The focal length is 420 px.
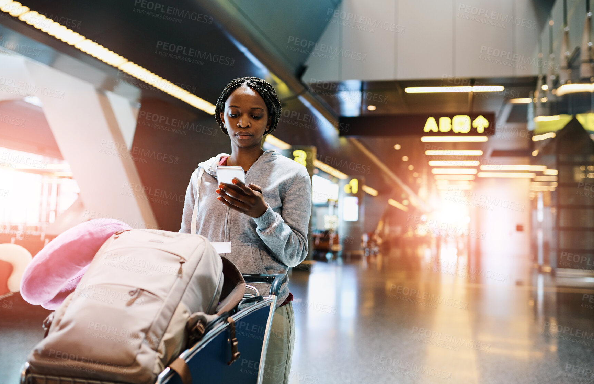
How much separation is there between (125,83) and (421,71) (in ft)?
15.9

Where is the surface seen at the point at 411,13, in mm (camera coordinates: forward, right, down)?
(7501, 2029, -3173)

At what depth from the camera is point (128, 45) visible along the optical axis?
4.83 meters

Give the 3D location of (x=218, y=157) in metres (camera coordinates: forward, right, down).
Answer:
(1.56, -0.29, -0.13)

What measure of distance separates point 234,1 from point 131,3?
1.16 meters

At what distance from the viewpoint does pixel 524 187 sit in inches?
808

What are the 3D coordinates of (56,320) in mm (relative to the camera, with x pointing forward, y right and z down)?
(854, -485, 259)

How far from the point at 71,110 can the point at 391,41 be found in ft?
17.7

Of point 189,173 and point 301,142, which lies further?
point 301,142

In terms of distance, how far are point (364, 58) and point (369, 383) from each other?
5814 mm

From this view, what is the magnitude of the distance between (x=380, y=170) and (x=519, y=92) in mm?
12478

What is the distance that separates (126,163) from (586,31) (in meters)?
7.04

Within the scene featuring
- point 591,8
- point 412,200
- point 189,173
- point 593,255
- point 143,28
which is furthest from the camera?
point 412,200

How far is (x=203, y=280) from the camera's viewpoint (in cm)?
99

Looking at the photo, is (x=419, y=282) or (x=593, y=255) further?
(x=593, y=255)

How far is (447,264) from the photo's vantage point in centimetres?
1459

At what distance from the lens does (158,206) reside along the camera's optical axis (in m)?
7.24

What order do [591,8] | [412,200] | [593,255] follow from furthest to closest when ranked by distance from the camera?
1. [412,200]
2. [593,255]
3. [591,8]

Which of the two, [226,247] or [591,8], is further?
[591,8]

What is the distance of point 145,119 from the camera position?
22.8 feet

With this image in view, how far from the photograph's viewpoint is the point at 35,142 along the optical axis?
5.67 meters

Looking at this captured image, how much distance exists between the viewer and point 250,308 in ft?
3.98

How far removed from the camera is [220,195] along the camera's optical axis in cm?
127
